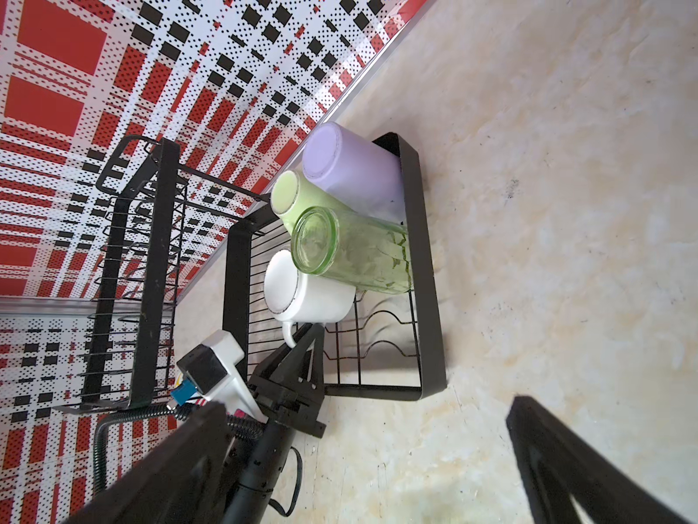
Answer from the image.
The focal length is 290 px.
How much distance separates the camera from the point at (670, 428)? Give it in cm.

The estimated depth of the point at (670, 428) from the camera is 21.3 cm.

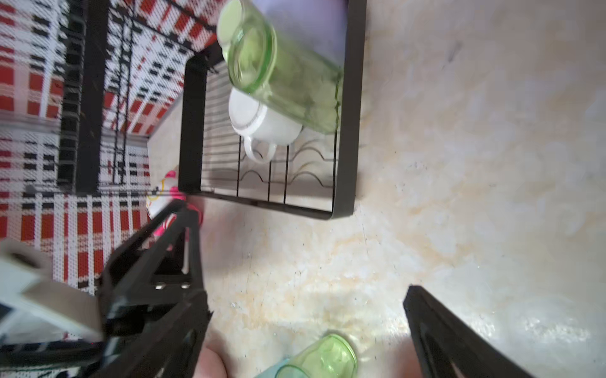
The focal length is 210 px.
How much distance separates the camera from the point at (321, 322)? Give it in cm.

The estimated depth of the point at (321, 322) from the camera is 32.8 cm.

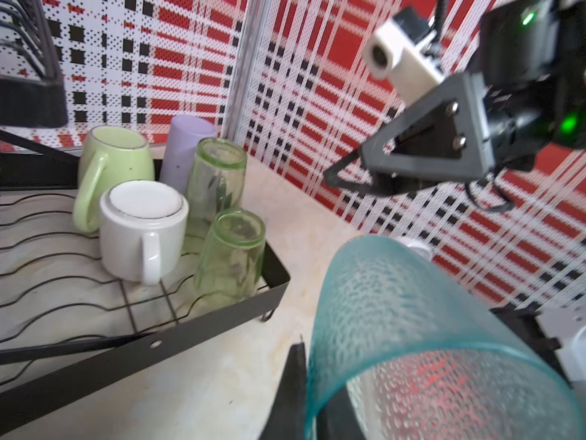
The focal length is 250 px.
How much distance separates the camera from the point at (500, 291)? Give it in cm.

The estimated depth of the point at (500, 291) from the camera is 56.8 cm.

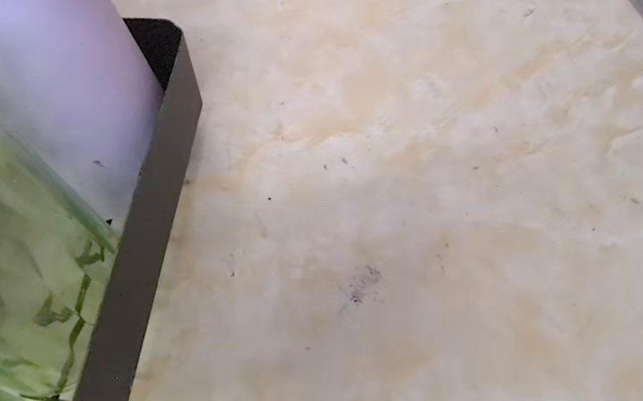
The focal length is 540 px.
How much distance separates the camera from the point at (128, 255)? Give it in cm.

The estimated depth of the point at (128, 255) from the camera is 22.0 cm.

